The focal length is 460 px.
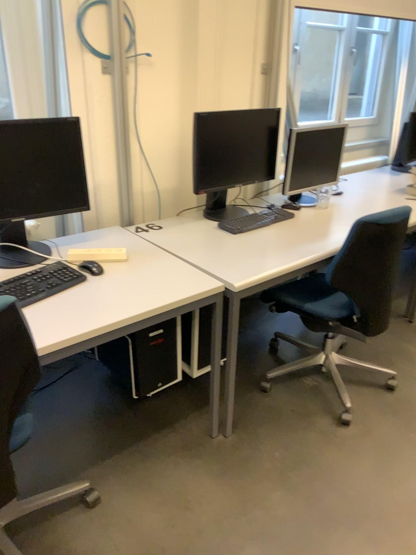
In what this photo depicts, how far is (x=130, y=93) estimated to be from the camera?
6.93ft

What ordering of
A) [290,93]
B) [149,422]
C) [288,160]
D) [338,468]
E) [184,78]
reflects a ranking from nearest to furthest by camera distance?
[338,468] < [149,422] < [184,78] < [288,160] < [290,93]

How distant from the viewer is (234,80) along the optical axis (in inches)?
97.2

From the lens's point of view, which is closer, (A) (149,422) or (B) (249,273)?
(B) (249,273)

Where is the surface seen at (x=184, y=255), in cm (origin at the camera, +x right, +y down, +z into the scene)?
(-10, -6, 191)

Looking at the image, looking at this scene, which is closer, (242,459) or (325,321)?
(242,459)

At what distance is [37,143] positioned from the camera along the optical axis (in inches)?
66.5

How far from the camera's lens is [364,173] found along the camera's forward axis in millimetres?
3525

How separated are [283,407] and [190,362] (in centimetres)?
49

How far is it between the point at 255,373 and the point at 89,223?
3.76ft

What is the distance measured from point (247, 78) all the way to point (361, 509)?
215cm

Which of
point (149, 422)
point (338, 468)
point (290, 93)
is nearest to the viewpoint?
point (338, 468)

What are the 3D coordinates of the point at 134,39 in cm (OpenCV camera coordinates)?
(-33, -104, 205)

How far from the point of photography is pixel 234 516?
5.35ft

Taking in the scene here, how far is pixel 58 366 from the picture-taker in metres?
2.35

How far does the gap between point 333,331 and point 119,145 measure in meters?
1.35

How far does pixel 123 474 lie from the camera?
1.77 m

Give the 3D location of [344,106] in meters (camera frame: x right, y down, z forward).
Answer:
(1.18, -1.42, 3.95)

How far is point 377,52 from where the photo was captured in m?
4.02

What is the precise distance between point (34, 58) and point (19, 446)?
185 centimetres

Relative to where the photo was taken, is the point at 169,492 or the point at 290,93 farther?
the point at 290,93

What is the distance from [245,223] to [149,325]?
35.2 inches

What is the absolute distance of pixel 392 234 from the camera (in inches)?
70.9
